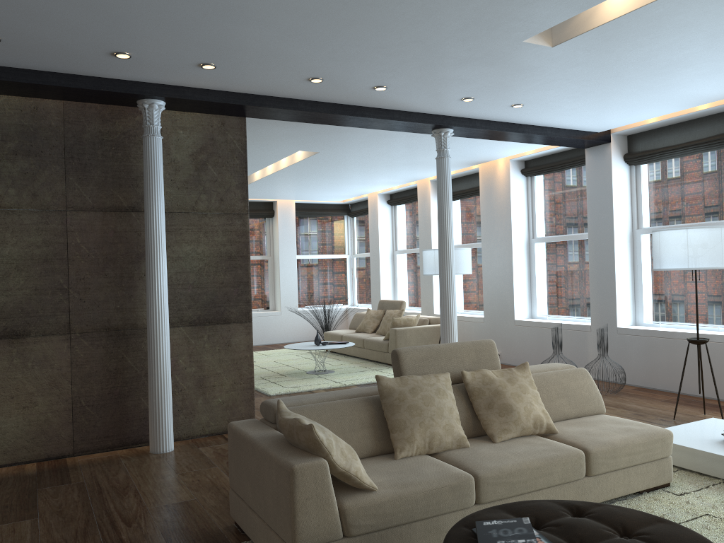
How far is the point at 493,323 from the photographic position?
9502 millimetres

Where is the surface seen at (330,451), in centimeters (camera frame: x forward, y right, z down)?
(285, -14, 82)

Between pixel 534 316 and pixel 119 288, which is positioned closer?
pixel 119 288

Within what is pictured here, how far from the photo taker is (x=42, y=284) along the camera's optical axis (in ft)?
16.5

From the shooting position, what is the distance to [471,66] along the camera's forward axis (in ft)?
15.9

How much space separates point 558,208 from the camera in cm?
878

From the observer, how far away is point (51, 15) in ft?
12.1

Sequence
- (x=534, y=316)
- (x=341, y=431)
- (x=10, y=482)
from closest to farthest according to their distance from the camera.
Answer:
(x=341, y=431) → (x=10, y=482) → (x=534, y=316)

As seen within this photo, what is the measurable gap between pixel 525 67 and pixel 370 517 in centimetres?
364

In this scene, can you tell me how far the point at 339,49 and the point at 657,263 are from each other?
3421 millimetres

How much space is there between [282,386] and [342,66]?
4.46 m

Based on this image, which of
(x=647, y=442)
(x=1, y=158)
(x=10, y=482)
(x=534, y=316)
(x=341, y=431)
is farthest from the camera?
(x=534, y=316)

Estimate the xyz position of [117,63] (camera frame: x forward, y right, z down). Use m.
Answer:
(4.56, -1.78, -1.51)

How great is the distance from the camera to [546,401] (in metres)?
4.17

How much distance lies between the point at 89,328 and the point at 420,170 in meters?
5.98

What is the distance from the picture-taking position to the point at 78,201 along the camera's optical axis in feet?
16.9

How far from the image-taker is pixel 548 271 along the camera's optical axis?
8934 mm

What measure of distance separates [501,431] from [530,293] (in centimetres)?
579

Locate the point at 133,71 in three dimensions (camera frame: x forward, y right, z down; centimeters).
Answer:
(474, -172, -151)

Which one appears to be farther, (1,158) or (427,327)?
(427,327)

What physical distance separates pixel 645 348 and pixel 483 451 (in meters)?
4.45

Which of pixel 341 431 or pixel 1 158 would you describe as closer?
pixel 341 431

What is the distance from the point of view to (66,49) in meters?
4.24
